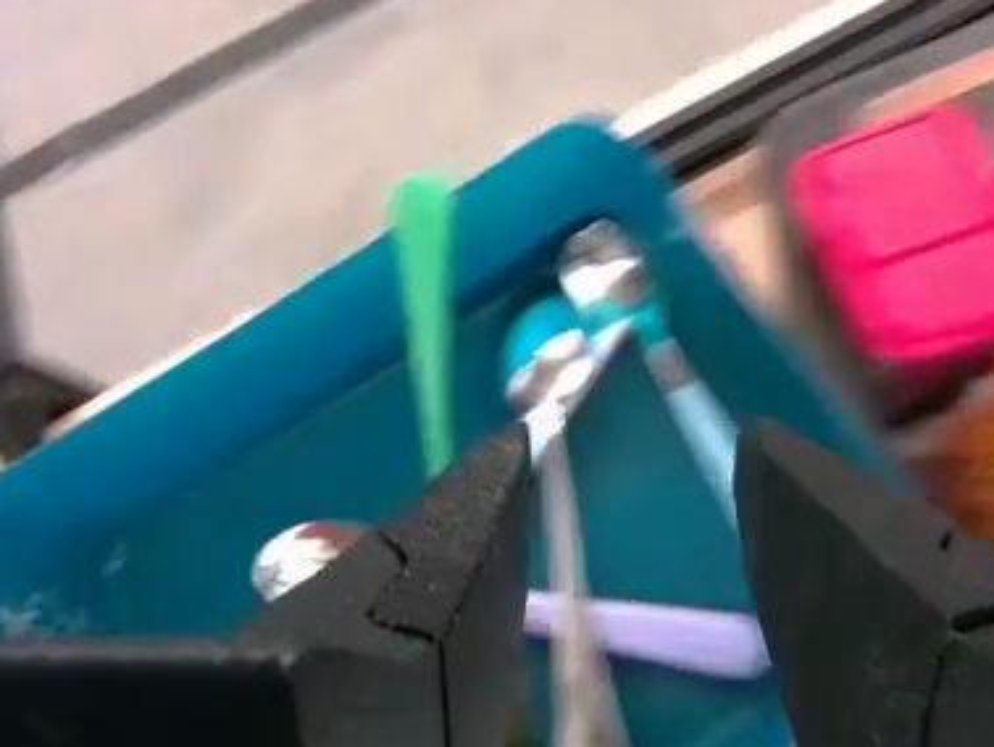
Input: In the direction the gripper is pointing, how far off is the blue bin at (106, 537) (metres)?
Output: About 0.166 m
Input: How far does the hand need to go straight ahead to be even with the green spoon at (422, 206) (metres)?
Output: About 0.163 m
Input: Compute the distance along the gripper's forward axis from the finger tips to the lilac handle at (695, 640). [metres]
Output: About 0.115 m
Input: What's the gripper-frame vertical offset between the gripper's line and the blue bin at (106, 537) (metres)?
Output: 0.131 m down
Input: What left-right and up-down translation of the end effector aligns it with the lilac handle at (695, 640), leaving depth alone (metres)?
Output: 0.033 m right and 0.131 m down
Input: How far to the side of the end effector does the green spoon lie (metres)?
Output: 0.052 m left
Input: left or right of the jaws: the blue bin at (106, 537)
Output: Left
